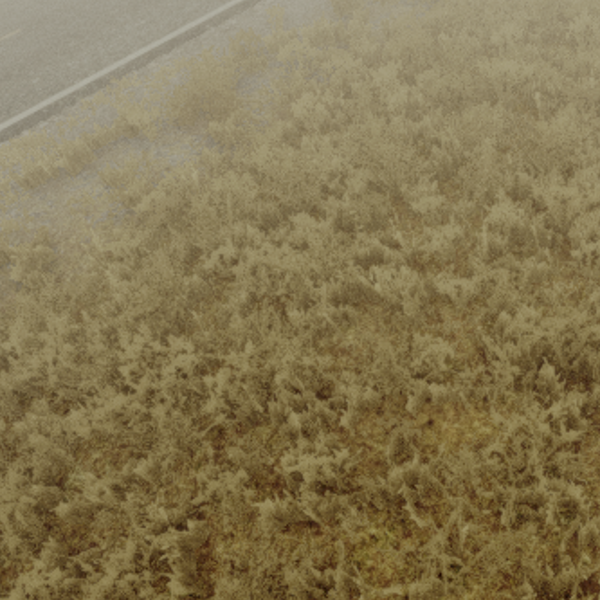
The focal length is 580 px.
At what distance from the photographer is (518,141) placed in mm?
6391

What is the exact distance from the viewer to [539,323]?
4511mm

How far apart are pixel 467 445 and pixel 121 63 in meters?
8.78

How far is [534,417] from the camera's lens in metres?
3.57

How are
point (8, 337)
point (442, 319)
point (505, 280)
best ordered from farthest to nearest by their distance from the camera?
point (8, 337) > point (442, 319) > point (505, 280)

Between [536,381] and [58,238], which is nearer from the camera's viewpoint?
[536,381]

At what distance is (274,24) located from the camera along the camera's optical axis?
9901 millimetres

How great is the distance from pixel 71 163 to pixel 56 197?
533mm

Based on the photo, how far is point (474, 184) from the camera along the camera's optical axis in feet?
19.0

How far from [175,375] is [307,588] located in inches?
79.3

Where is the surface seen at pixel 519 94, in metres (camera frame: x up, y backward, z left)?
(2.66, -6.98, -2.85)

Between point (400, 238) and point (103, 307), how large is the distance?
10.4 feet

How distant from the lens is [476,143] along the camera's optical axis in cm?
605

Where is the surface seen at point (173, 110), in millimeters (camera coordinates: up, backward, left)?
(2607, -7917, 1678)

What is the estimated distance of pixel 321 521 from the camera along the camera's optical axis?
4.24 m

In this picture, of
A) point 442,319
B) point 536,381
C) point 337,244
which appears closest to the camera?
point 536,381

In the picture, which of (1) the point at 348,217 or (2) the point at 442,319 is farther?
(1) the point at 348,217

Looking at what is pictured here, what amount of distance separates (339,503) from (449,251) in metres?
2.53

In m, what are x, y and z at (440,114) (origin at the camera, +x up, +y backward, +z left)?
(2.20, -6.51, -1.68)

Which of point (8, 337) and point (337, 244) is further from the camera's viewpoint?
point (8, 337)

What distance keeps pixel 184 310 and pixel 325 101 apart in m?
3.61

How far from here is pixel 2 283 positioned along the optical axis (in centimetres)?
698

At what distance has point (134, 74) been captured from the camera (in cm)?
984
